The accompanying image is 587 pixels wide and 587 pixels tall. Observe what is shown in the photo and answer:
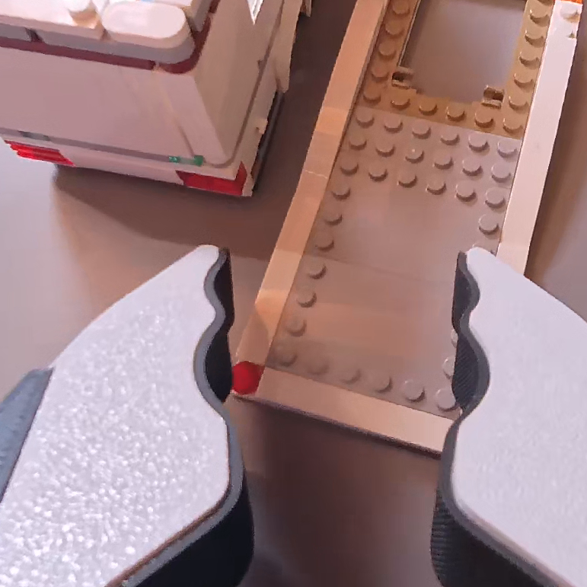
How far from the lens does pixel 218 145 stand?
14.4 centimetres

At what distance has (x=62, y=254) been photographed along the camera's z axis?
0.581 ft

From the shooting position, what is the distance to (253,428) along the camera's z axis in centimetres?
15.3

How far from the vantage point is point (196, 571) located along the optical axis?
0.07 metres

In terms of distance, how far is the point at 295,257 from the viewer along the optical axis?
161mm

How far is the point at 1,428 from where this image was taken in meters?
0.09

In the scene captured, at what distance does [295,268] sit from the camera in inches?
6.30

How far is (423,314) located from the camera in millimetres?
152
